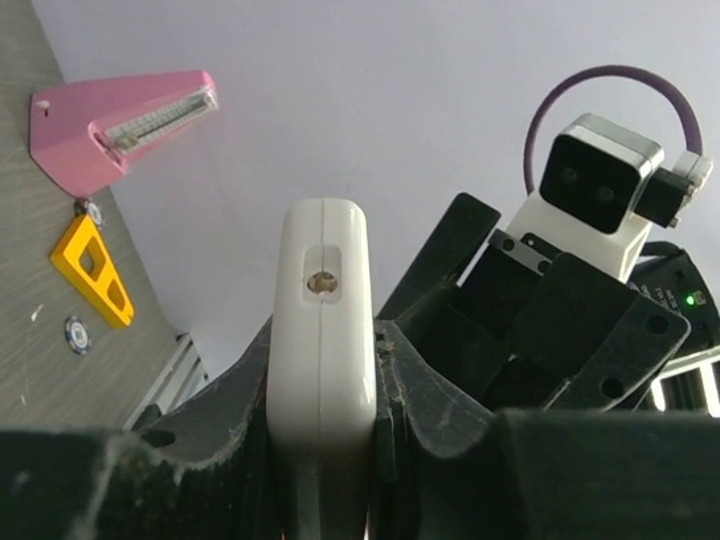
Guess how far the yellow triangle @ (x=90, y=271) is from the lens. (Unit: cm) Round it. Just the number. 64
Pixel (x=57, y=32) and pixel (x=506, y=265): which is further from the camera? pixel (x=57, y=32)
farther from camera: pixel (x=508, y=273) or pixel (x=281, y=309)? pixel (x=508, y=273)
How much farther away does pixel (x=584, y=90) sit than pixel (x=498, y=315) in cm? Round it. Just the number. 55
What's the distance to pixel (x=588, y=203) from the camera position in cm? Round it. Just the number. 26
